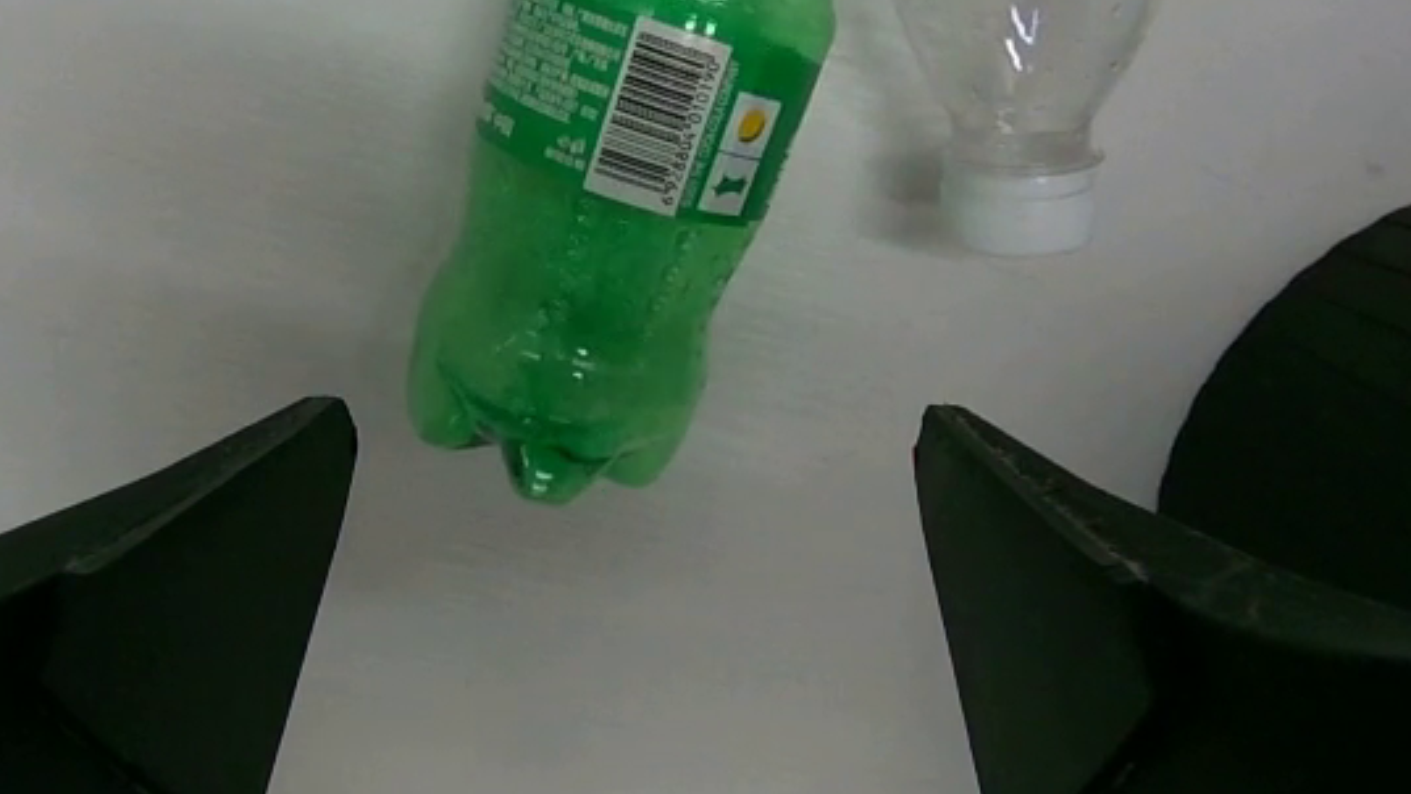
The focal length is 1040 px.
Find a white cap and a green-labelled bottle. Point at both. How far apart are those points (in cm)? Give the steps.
White cap: pixel (1005, 214), depth ≈ 21.0 cm
Green-labelled bottle: pixel (671, 9), depth ≈ 17.1 cm
Gap in the image plane ≈ 7.5 cm
Depth gap = 21.0 - 17.1 = 3.9 cm
Total distance = √(gap in the image plane² + depth gap²) = √(7.5² + 3.9²) = 8.5 cm
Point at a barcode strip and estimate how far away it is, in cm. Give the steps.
Position in the image: (671, 77)
Edges: (628, 201), (687, 32)
Apparent size = √((687 - 628)² + (201 - 32)²) = 179 px
True size ≈ 3.0 cm
Depth = focal length × true size / apparent size = 1040 × 3.0 / 179 = 17.4 cm
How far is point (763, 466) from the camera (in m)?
0.271
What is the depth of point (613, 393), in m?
0.201
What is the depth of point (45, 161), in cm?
22.5
